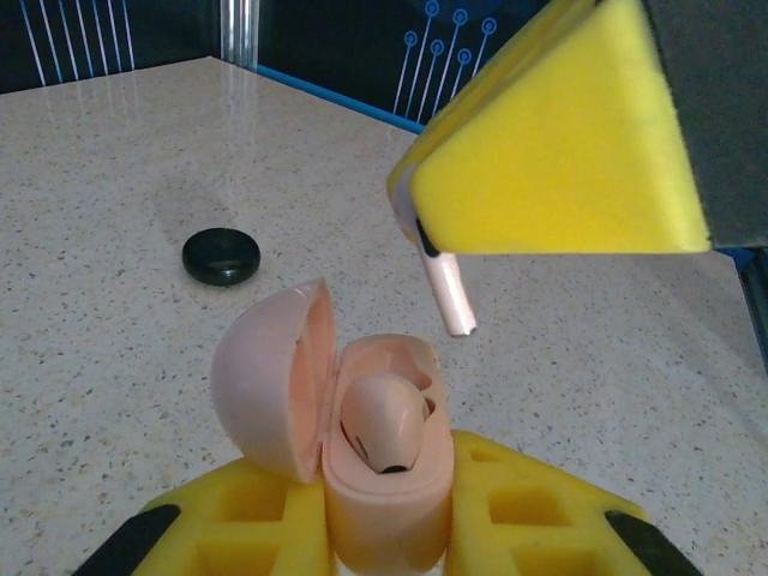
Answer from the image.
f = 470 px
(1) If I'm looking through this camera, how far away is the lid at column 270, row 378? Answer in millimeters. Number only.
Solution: 62
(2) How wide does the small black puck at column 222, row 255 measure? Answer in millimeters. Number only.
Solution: 47
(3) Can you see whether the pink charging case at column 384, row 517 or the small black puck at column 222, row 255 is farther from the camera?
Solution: small black puck
